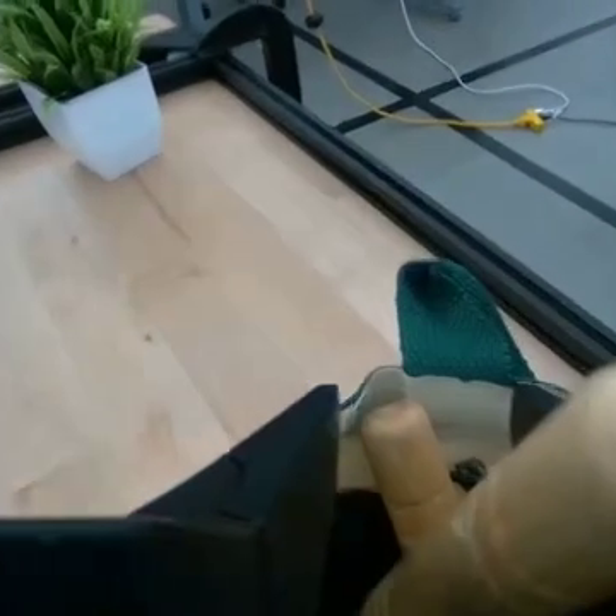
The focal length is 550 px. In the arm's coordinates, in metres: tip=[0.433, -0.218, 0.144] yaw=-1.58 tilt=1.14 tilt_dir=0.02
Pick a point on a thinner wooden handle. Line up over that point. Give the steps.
Thinner wooden handle: at (399, 454)
Spot straight below the gripper: (422, 414)
Error right in the image ≈ -0.005 m
Error up in the image ≈ -0.008 m
Image right, in the arm's axes = (cos(yaw), sin(yaw)) = (cos(-1.58), sin(-1.58)) = (-0.009, -1.000)
Image up, in the arm's axes = (-sin(yaw), cos(yaw)) = (1.000, -0.009)
Move = error right × image right + error up × image up = -0.005 × (-0.009, -1.000) + (-0.008) × (1.000, -0.009) = (-0.008, 0.005) m
Goal = tip + move = (0.433, -0.218) + (-0.008, 0.005) = (0.425, -0.213) m
Length of the move = √((-0.008)² + 0.005²) = 0.009 m
Lined up before moving (within 0.02 m)? 0.009 < 0.02, so yes
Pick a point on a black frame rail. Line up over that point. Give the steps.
Black frame rail: at (322, 148)
Spot straight below the gripper: (422, 414)
Error right in the image ≈ -0.054 m
Error up in the image ≈ 0.311 m
Image right, in the arm's axes = (cos(yaw), sin(yaw)) = (cos(-1.58), sin(-1.58)) = (-0.009, -1.000)
Image up, in the arm's axes = (-sin(yaw), cos(yaw)) = (1.000, -0.009)
Move = error right × image right + error up × image up = -0.054 × (-0.009, -1.000) + 0.311 × (1.000, -0.009) = (0.311, 0.051) m
Goal = tip + move = (0.433, -0.218) + (0.311, 0.051) = (0.744, -0.167) m
Length of the move = √(0.311² + 0.051²) = 0.315 m
Lined up before moving (within 0.02 m)? 0.315 ≥ 0.02, so no
